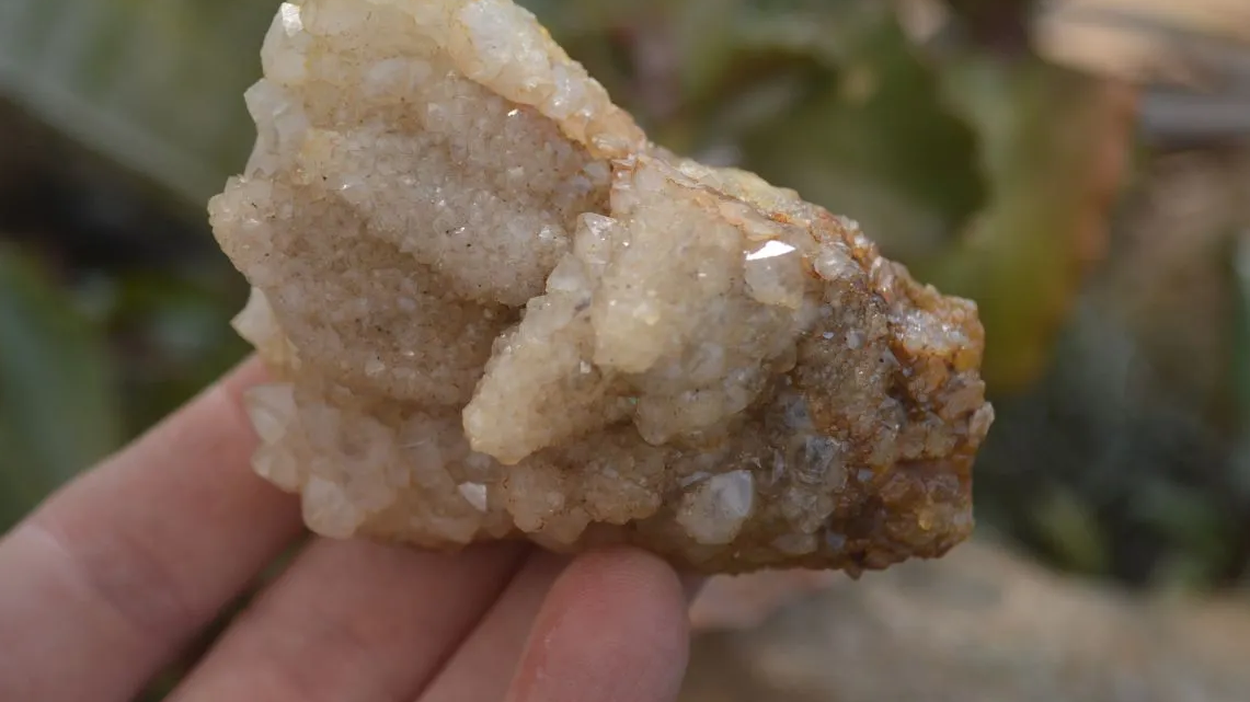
Check the length of the quartz specimen. [cm] Just the number. 10.3
Planning a pinch grasp on the quartz specimen: how wide is it in cm? Just the number. 5.6
How far off is the blurred green leaf seen at 57,21 from whoever took this picture in cm? Just the number. 35.6
